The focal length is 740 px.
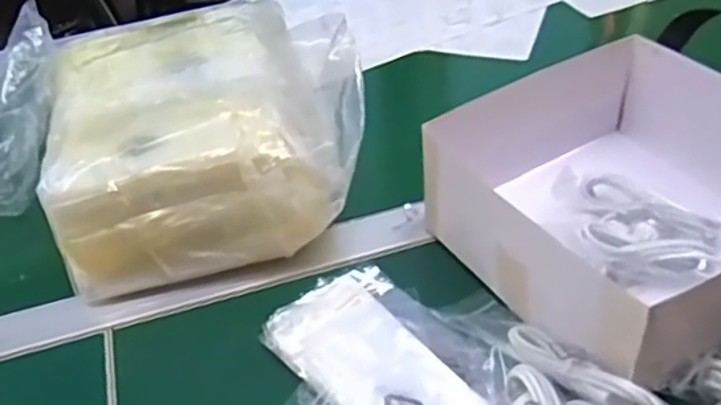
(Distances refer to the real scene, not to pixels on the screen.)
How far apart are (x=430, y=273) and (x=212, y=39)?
0.24 meters

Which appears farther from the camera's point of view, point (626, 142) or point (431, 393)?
point (626, 142)

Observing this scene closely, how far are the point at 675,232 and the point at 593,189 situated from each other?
72 millimetres

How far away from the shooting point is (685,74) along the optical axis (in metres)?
0.55

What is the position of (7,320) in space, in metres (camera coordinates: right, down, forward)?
(-0.258, 0.087, 0.529)

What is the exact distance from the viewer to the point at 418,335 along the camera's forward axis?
0.48m

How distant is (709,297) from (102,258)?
0.39 m

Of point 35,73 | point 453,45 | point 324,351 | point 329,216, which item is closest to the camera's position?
point 324,351

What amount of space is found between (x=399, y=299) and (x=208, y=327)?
133 mm

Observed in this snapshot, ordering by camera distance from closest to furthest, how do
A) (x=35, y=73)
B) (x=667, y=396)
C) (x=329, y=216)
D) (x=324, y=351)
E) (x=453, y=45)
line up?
(x=667, y=396) < (x=324, y=351) < (x=329, y=216) < (x=35, y=73) < (x=453, y=45)

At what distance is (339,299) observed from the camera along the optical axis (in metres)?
0.50

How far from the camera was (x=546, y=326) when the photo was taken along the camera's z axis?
0.46m

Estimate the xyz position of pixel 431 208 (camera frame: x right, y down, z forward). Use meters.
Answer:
(0.051, 0.004, 0.538)

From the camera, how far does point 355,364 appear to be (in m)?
0.46

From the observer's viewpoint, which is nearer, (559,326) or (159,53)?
(559,326)

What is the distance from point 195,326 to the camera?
50.1 centimetres

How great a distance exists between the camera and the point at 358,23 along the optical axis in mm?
832

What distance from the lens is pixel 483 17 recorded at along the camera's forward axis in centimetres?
81.3

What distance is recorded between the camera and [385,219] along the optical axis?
581 mm

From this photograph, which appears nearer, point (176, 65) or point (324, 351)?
point (324, 351)

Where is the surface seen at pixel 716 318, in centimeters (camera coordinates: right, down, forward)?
(20.8, 6.8, 43.7)

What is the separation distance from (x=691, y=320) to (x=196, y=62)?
0.38 meters

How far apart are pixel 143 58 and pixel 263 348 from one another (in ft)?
0.80
